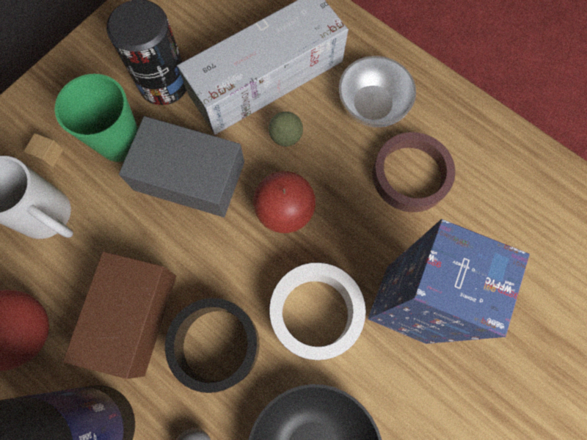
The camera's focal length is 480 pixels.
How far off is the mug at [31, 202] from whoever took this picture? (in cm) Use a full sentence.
Seen from the camera, the mug at [31, 202] lies at a depth of 49.8cm.
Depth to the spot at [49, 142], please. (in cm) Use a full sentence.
The distance between the lens and the spot at [49, 142] is 57.7cm.
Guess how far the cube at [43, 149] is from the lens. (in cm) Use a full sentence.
The cube at [43, 149] has a depth from the camera of 57.4cm.
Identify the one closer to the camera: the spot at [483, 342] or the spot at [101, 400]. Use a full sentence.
Of the spot at [483, 342] and the spot at [101, 400], the lower depth value goes to the spot at [101, 400].
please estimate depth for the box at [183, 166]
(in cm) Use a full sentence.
The box at [183, 166] sits 53.9cm from the camera.
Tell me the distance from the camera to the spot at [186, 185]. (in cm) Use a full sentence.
The distance from the camera to the spot at [186, 185] is 53.3cm.
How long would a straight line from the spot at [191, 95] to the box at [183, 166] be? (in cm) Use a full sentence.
The spot at [191, 95] and the box at [183, 166] are 11.6cm apart.
